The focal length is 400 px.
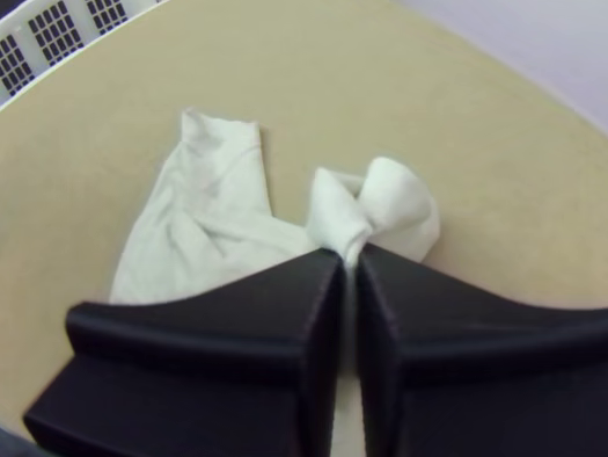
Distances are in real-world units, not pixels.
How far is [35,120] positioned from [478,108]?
50.4cm

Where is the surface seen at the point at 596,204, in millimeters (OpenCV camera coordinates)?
(227, -8, 251)

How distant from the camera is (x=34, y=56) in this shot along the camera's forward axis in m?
0.713

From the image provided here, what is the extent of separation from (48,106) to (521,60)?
59.1 cm

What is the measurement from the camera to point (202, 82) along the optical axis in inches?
14.89

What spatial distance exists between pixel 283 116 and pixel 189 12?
255 millimetres

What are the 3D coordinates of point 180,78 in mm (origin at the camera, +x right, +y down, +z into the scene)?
(-136, -153, 388)

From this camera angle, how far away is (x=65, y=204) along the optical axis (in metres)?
0.332

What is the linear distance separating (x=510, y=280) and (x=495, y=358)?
23.5cm

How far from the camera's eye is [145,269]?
11.16 inches

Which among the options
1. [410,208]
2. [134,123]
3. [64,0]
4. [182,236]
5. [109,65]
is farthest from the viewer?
[64,0]

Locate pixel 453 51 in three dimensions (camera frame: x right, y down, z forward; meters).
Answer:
(0.149, -0.174, 0.350)

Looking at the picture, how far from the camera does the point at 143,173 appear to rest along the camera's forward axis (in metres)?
0.334

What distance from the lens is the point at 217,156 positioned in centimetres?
32.4

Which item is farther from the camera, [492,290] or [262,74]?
[262,74]

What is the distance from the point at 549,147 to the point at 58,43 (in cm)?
98.2

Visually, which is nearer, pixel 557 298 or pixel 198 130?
pixel 557 298

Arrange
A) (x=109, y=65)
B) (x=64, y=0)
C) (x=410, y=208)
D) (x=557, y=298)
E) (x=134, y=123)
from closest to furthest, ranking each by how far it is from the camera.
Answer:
(x=410, y=208)
(x=557, y=298)
(x=134, y=123)
(x=109, y=65)
(x=64, y=0)

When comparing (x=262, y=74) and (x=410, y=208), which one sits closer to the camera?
(x=410, y=208)

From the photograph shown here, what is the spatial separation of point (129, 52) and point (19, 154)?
19.0 centimetres

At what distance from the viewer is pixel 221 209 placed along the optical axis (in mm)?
296

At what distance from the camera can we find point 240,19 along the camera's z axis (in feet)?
1.394

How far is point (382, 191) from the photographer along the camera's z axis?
112 mm
